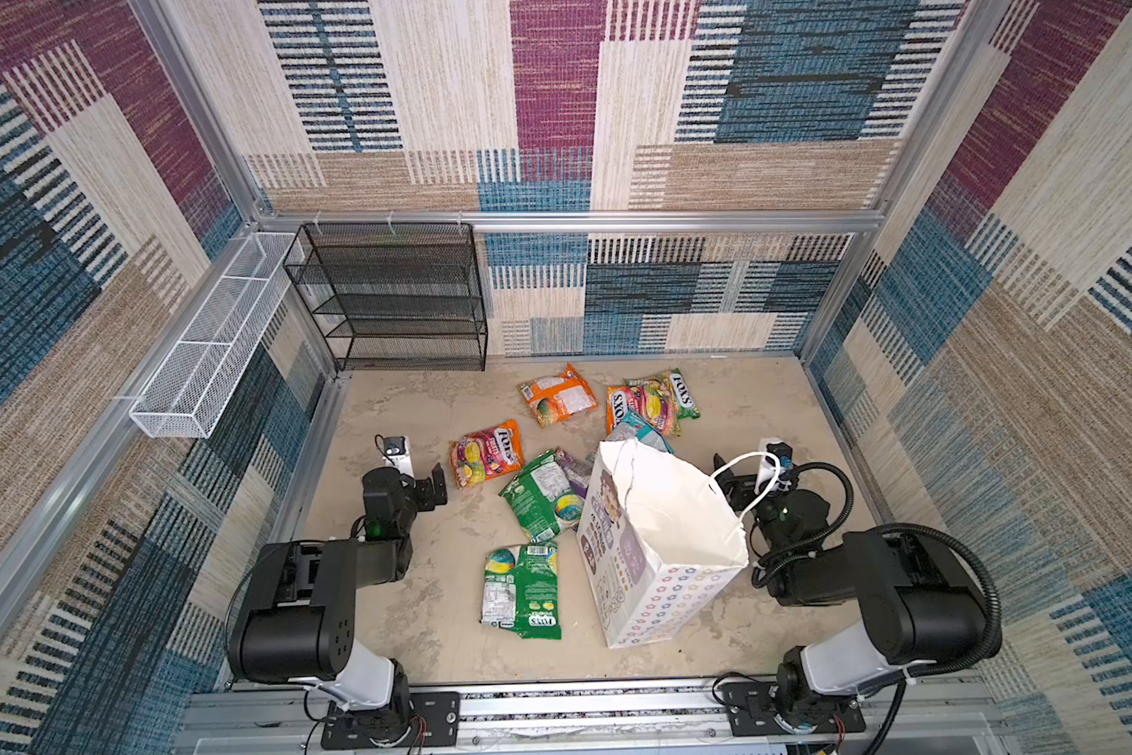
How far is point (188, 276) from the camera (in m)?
0.79
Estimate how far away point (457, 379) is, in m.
1.20
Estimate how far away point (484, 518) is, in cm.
96.4
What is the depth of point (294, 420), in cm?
110.6
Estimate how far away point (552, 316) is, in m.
1.19
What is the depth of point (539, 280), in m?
1.12
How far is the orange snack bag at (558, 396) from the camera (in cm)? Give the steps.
Physical size: about 14.1 cm
Opposite edges: (530, 407), (586, 384)
Apparent size = sqrt((586 - 530)^2 + (407 - 384)^2) = 61 px
Focal length: about 500 px
Depth = focal length * physical size / apparent size = 500 * 14.1 / 61 = 115.6 cm
